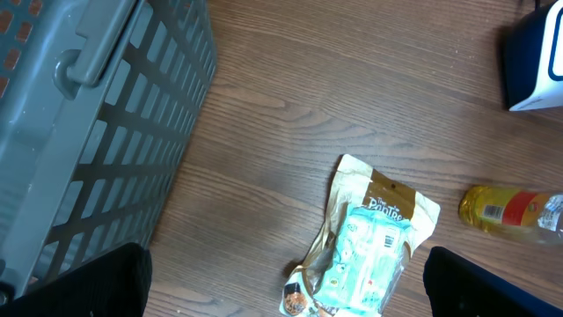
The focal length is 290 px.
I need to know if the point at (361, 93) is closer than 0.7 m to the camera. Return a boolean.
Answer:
True
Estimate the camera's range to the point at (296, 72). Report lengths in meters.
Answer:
0.403
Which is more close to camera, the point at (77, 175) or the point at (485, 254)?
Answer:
point at (77, 175)
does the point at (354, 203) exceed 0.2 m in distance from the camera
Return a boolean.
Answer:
True
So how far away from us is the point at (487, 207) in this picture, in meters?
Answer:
0.348
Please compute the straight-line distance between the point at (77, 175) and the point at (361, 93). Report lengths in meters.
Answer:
0.347
